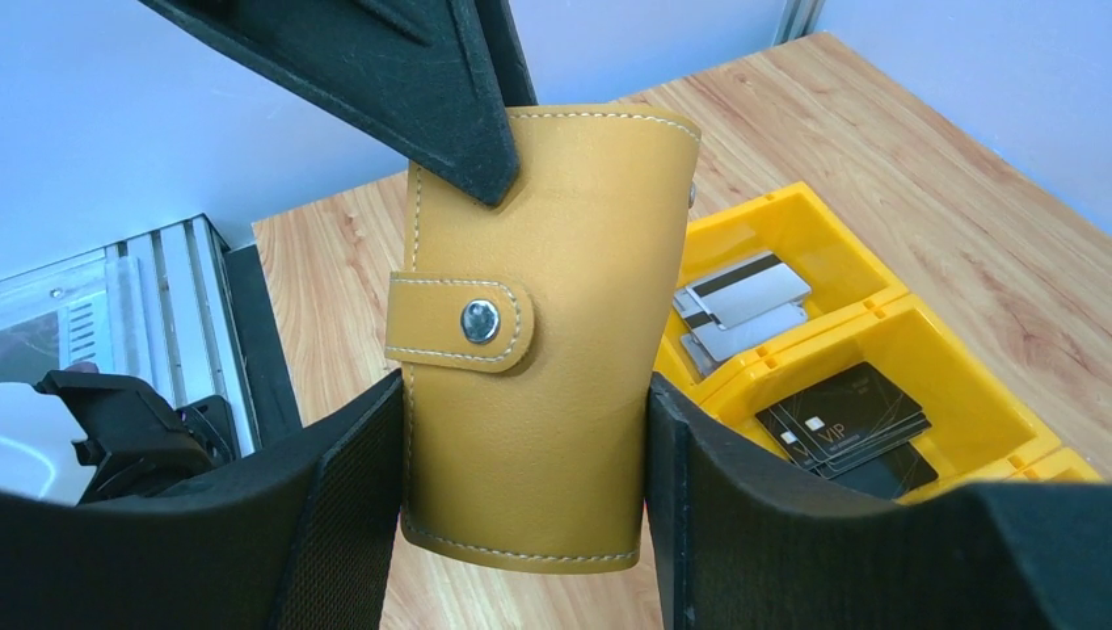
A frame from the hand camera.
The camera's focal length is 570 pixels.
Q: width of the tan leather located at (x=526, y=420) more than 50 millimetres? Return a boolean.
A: True
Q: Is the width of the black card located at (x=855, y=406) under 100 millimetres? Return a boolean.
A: True
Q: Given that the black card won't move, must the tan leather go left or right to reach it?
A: right
